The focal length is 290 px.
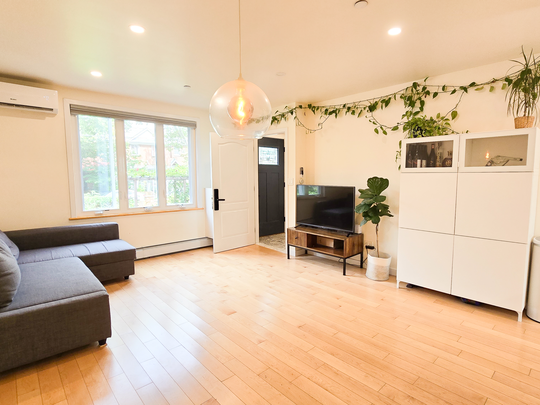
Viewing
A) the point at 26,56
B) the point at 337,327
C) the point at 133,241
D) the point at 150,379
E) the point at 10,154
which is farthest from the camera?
the point at 133,241

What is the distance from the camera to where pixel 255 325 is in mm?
2613

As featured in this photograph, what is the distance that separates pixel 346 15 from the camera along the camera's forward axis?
2.09m

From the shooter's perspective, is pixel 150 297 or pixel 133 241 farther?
pixel 133 241

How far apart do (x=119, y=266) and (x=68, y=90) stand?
8.25 feet

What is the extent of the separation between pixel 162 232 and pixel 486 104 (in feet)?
16.1

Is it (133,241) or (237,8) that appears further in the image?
(133,241)

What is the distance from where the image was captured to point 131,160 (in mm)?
4682

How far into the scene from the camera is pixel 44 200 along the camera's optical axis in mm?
4025

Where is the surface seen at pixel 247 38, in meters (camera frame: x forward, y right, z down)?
(2.48, -0.18, -1.42)

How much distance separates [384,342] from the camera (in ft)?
7.48

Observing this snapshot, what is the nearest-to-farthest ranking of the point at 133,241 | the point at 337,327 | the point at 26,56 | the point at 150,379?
the point at 150,379, the point at 337,327, the point at 26,56, the point at 133,241

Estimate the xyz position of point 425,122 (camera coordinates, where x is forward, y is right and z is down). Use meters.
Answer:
(3.22, 1.84, -0.94)

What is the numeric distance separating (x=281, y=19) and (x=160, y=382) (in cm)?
272

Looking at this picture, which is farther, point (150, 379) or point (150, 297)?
point (150, 297)

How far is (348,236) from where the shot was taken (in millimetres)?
3906

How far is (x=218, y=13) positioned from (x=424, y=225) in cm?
285

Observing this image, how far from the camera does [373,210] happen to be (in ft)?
11.7

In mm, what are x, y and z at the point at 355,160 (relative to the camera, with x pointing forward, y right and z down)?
(4151, 1290, -626)

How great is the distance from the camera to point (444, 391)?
1736mm

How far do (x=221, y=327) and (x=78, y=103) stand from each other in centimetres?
368

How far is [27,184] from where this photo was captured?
3908 millimetres

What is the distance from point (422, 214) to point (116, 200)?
4.35 m
